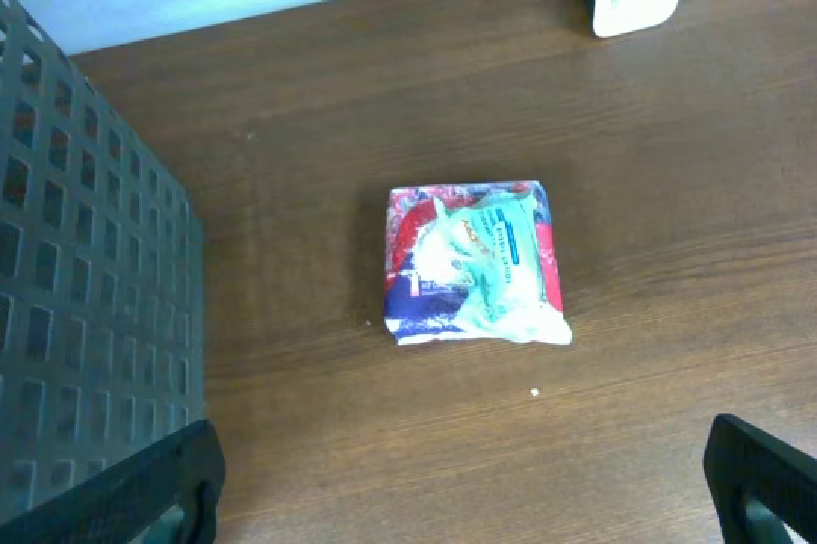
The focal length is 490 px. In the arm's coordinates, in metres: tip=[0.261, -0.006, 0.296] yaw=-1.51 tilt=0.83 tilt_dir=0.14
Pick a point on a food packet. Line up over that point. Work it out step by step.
Food packet: pixel (471, 262)
Spot straight below the gripper: (495, 462)
Error right in the image ≈ -0.016 m
Error up in the image ≈ 0.136 m
Image right, in the arm's axes = (cos(yaw), sin(yaw)) = (cos(-1.51), sin(-1.51)) = (0.061, -0.998)
Image up, in the arm's axes = (-sin(yaw), cos(yaw)) = (0.998, 0.061)
Move = error right × image right + error up × image up = -0.016 × (0.061, -0.998) + 0.136 × (0.998, 0.061) = (0.135, 0.024) m
Target = tip + move = (0.261, -0.006) + (0.135, 0.024) = (0.396, 0.018) m
Length of the move = √(0.135² + 0.024²) = 0.137 m
Already lined up (within 0.02 m)? 0.137 ≥ 0.02, so no
